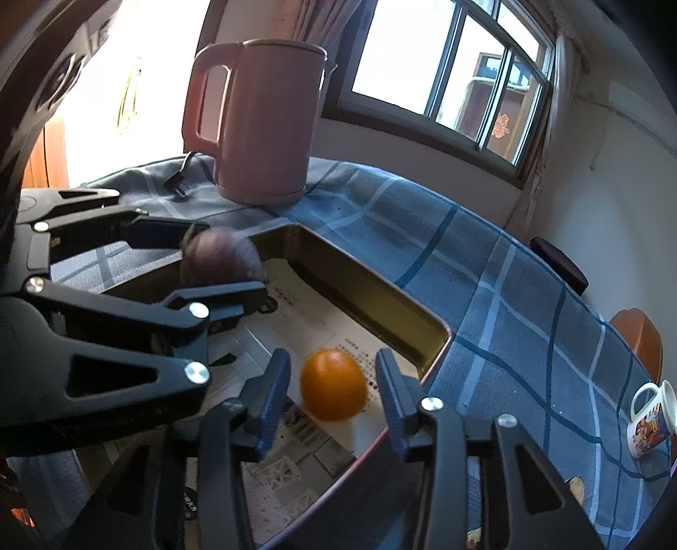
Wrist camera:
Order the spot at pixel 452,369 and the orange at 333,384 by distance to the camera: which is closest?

The orange at 333,384

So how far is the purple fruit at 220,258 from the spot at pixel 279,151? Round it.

24 cm

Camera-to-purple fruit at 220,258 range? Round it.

11 cm

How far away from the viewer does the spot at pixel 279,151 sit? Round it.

29 cm

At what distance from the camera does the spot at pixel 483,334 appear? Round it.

22 cm

